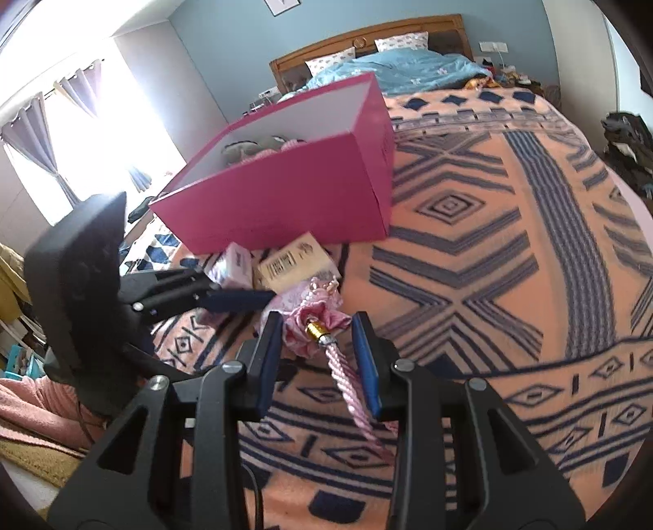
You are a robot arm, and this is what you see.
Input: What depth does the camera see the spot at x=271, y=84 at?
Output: 2.10m
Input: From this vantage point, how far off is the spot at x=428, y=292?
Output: 0.17m
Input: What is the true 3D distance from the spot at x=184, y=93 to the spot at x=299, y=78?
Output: 1.33m
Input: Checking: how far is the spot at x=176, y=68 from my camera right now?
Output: 1.88m
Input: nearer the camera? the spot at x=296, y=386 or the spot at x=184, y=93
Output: the spot at x=296, y=386
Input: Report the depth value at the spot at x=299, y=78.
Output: 1.88m
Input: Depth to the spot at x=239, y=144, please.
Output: 0.38m
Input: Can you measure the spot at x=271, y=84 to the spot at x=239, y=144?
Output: 2.35m
